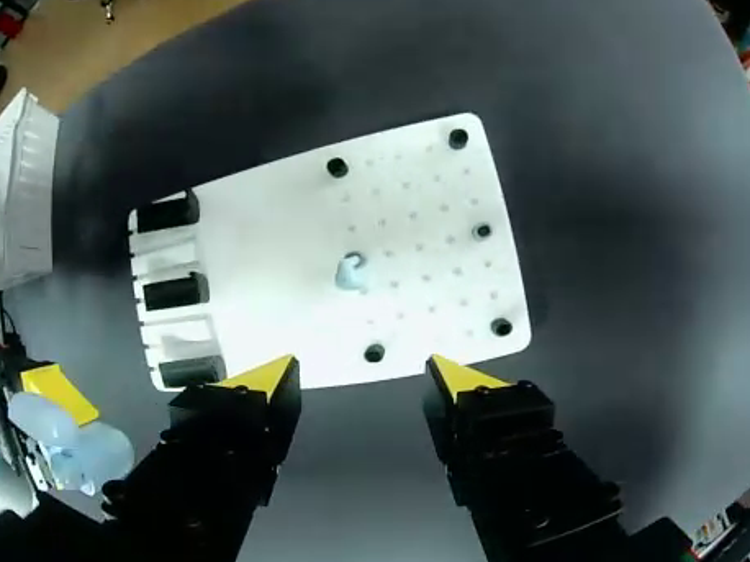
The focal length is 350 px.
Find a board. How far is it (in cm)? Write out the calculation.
Pixel: (410, 231)
Endpoints: (298, 154), (349, 384)
Span in the image = sqrt((349 - 298)^2 + (384 - 154)^2) = 236 px
Real span: about 16.0 cm
Distance = focal length * real span / span in the image = 350 * 16.0 / 236 = 23.7 cm
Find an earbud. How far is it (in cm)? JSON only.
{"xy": [351, 269], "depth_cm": 21.2}
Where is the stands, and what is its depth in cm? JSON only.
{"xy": [176, 294], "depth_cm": 21.3}
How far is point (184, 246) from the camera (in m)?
0.241
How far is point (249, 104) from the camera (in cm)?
25.2
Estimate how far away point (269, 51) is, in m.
0.255
